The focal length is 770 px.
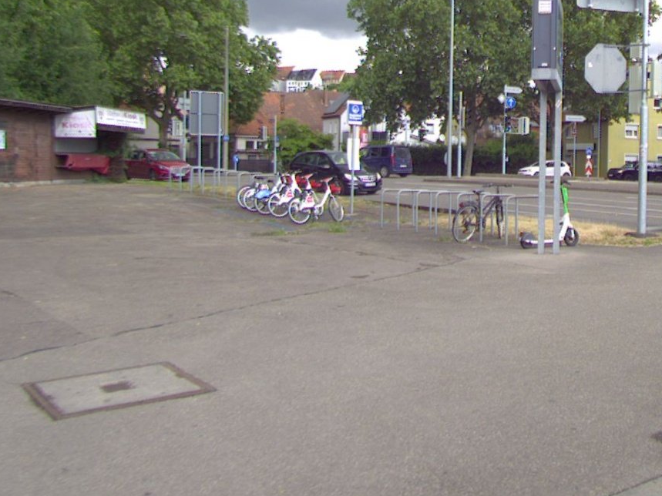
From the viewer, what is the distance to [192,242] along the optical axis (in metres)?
14.2

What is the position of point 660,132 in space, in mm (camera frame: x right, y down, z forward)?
(32009, -10661, 70021)

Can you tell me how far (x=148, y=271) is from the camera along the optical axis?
10467 millimetres

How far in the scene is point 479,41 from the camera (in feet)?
171

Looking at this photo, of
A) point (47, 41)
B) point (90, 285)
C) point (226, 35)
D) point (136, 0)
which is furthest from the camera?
point (226, 35)

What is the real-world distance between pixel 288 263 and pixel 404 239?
152 inches

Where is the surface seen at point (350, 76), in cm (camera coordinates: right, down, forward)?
(157, -1289, 5975)

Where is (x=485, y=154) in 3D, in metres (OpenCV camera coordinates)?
(13.66, -7.91, 66.58)

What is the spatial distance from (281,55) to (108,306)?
207 feet

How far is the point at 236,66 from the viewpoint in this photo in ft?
209

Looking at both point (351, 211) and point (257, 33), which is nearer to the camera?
point (351, 211)

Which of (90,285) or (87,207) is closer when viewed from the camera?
(90,285)

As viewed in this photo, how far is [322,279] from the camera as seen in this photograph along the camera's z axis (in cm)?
976

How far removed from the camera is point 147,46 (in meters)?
60.0

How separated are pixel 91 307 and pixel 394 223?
11.2 meters

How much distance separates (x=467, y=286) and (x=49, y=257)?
20.4ft

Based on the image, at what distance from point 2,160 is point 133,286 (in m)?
20.6

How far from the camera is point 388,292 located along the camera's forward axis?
8646 mm

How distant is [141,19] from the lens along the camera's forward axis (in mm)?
61311

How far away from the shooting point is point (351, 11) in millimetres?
59639

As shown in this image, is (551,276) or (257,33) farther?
(257,33)

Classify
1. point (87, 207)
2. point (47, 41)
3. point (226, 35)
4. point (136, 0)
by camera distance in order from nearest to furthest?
point (87, 207)
point (47, 41)
point (136, 0)
point (226, 35)

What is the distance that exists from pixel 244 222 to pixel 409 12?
3734 centimetres
